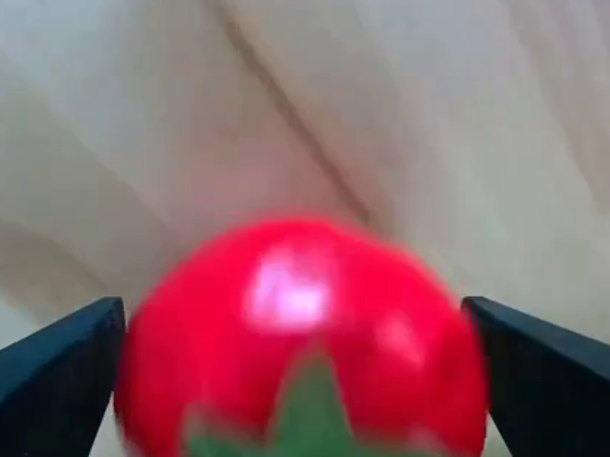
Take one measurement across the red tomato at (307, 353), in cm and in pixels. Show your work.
Actual span ≈ 7.1 cm
Edges: (118, 380), (473, 331)
Span in pixels = √((473 − 118)² + (380 − 331)²) = 358 px
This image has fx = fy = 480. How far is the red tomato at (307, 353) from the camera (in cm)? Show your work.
Distance from the camera = focal length × actual span ÷ span in pixels = 480 × 7.1 ÷ 358 = 9.5 cm
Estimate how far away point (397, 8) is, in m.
0.103
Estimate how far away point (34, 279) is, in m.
0.122
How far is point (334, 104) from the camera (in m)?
0.111
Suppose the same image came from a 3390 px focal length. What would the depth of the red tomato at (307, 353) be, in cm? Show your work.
Distance from the camera = focal length × actual span ÷ span in pixels = 3390 × 7.1 ÷ 358 = 67.2 cm
